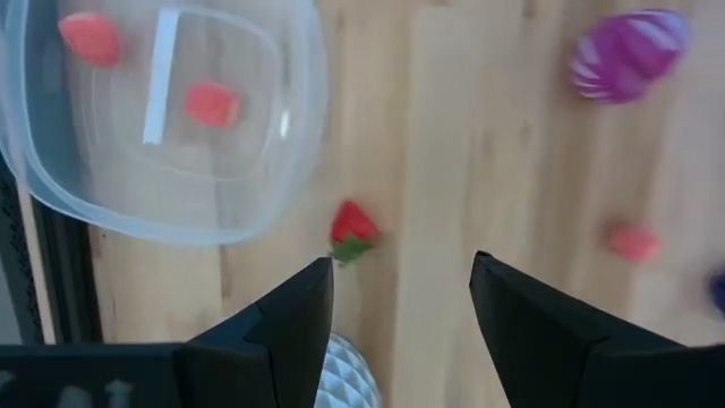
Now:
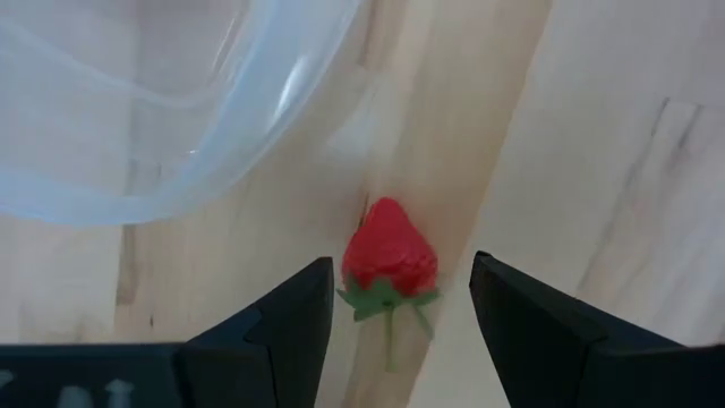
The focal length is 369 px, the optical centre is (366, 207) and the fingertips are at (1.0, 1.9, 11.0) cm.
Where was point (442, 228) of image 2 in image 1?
[377, 210]
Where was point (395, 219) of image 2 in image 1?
[352, 210]
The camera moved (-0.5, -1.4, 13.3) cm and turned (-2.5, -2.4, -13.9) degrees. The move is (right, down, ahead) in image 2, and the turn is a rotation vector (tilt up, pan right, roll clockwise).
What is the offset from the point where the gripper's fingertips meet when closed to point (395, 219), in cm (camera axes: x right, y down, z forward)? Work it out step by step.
Match in image 1: (352, 210)
Lens distortion: small
With the camera's turn undone = (352, 210) rotated by (2.5, 2.4, 13.9) degrees = (369, 192)
Parallax in y = 192 − 219 = -27 px
Pixels from centre = 192 − 207 = -15 px
Depth = (focal length × move down − pixels from centre × move ahead) / parallax = (369 × (-1.4) − (-15) × 13.3) / (-27) = (-516.6 − (-199.5)) / (-27) = -317.1 / (-27) = 11.7 cm
Right of the camera = (x − centre x) × depth / focal length = (395 − 366) × 11.7 / 369 = 0.9 cm
Down from the camera = (y − centre y) × depth / focal length = (219 − 207) × 11.7 / 369 = 0.4 cm
From the fingertips = (right, down, depth) − fingertips = (0.9, 0.4, 11.7) − (1.0, 1.9, 11.0) = (-0.1, -1.5, 0.7) cm
Between the fingers? maybe
